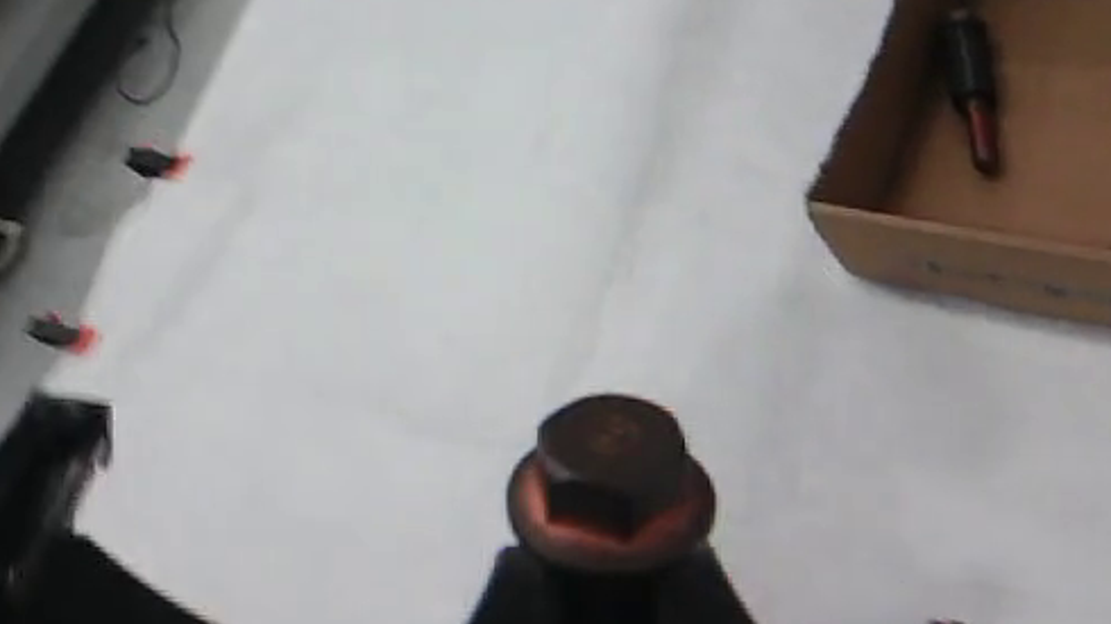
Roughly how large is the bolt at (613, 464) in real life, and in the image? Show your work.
True span ~ 1.3 cm
Edge pixels: (537, 445), (684, 483)
Span in pixels = sqrt((684 - 537)**2 + (483 - 445)**2) = 152 px
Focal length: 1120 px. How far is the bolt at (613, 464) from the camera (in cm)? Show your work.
Depth = focal length * true span / span in pixels = 1120 * 1.3 / 152 = 9.6 cm
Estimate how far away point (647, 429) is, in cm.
9.9
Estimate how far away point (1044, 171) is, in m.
0.42
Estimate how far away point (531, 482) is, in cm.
9.8
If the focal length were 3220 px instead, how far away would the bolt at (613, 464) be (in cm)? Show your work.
Depth = focal length * true span / span in pixels = 3220 * 1.3 / 152 = 27.5 cm
